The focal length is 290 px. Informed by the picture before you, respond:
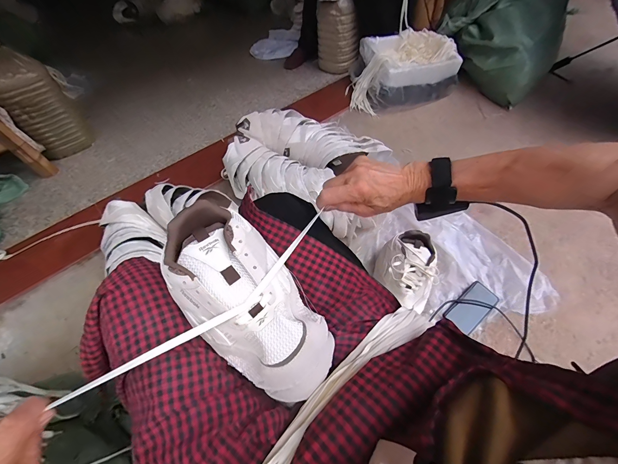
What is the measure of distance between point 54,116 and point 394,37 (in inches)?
52.67

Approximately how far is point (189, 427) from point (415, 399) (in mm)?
230

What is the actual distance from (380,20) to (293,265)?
1.328 metres

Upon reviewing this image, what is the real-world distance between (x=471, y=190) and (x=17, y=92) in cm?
138.1

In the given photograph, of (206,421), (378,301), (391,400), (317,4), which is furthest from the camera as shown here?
(317,4)

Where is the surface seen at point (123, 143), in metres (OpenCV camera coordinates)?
(-0.765, -0.365, 1.188)

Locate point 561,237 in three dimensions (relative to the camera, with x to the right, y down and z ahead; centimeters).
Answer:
(76.8, 1.8, 87.5)

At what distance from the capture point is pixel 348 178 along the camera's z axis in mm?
360

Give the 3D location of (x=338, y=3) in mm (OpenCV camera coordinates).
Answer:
(119, -914, 1154)

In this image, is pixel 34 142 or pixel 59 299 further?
pixel 34 142

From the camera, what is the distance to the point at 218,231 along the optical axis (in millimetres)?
353

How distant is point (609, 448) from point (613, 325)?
0.878m

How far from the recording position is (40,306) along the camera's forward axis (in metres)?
0.773

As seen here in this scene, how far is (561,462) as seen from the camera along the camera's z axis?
15.6 cm

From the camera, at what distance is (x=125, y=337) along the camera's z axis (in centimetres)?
32.0

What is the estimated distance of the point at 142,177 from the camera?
1039 millimetres

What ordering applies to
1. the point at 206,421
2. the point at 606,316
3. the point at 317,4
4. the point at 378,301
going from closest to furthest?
1. the point at 206,421
2. the point at 378,301
3. the point at 606,316
4. the point at 317,4

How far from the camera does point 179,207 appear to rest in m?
0.792

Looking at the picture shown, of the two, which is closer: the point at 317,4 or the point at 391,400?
the point at 391,400

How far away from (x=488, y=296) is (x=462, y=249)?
142 mm

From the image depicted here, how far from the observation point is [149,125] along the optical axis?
4.125 feet

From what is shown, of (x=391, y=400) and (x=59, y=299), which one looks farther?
(x=59, y=299)

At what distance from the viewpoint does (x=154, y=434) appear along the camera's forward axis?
0.300 m
